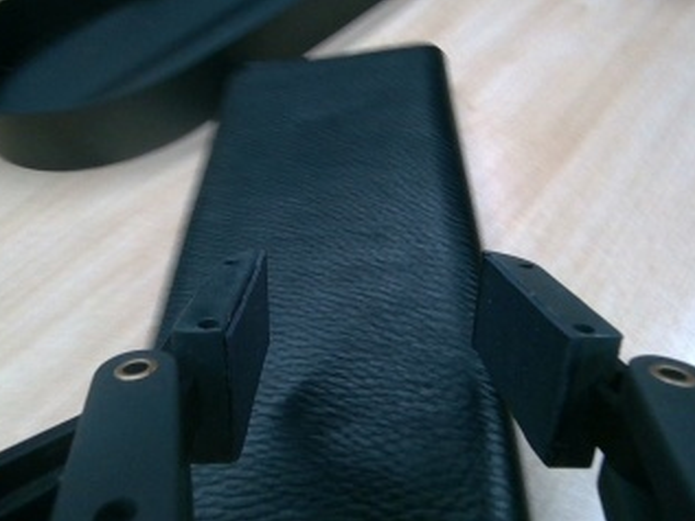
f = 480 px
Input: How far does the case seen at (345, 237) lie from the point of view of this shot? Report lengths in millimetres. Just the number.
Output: 151
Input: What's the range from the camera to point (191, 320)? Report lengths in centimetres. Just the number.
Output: 7.2
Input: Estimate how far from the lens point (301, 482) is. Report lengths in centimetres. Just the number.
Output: 9.1
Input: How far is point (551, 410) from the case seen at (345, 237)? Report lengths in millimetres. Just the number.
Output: 89
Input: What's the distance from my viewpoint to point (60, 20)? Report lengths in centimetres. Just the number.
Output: 27.5
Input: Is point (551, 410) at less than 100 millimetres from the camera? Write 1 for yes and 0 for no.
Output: 1
